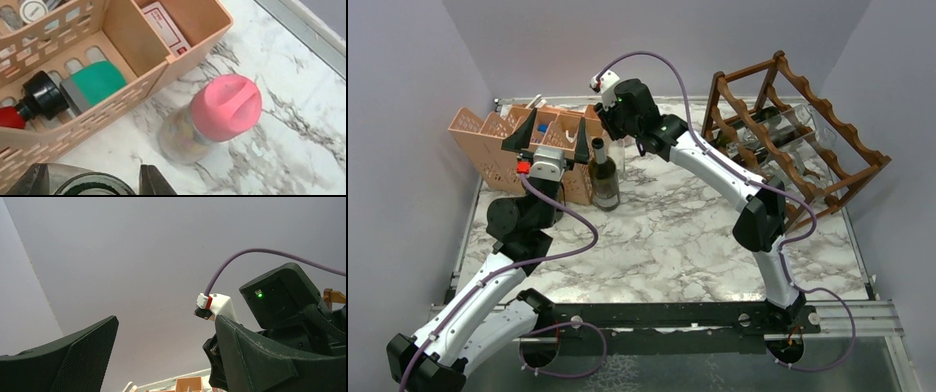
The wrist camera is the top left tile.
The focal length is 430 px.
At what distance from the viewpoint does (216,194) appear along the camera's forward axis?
406mm

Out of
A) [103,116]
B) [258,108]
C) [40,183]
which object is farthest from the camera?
[103,116]

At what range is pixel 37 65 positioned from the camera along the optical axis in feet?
1.272

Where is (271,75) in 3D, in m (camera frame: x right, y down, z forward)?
(0.099, -0.022, 0.463)

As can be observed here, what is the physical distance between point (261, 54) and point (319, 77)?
0.066m

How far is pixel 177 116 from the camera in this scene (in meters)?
0.356

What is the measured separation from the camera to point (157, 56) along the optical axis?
1.185 ft

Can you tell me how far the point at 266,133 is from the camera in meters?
0.440

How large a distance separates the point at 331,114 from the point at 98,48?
0.811 feet

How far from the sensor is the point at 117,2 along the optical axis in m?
0.366

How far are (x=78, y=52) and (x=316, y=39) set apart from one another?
25.8cm

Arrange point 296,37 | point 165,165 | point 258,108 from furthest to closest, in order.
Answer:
point 296,37 > point 165,165 > point 258,108

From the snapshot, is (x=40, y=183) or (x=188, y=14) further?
(x=188, y=14)

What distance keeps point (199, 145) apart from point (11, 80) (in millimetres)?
177

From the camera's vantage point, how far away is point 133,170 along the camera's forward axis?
15.40 inches

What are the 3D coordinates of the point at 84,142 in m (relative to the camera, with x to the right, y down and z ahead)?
(-0.082, 0.041, 0.388)

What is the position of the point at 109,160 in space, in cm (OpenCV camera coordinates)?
(-5.9, 5.8, 38.8)

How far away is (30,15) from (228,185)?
0.789 feet

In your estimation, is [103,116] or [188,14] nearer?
[103,116]

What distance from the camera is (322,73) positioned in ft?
1.576

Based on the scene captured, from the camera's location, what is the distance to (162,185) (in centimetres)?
12.1

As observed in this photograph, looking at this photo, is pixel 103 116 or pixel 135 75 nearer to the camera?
pixel 103 116

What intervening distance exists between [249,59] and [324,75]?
8.3 centimetres
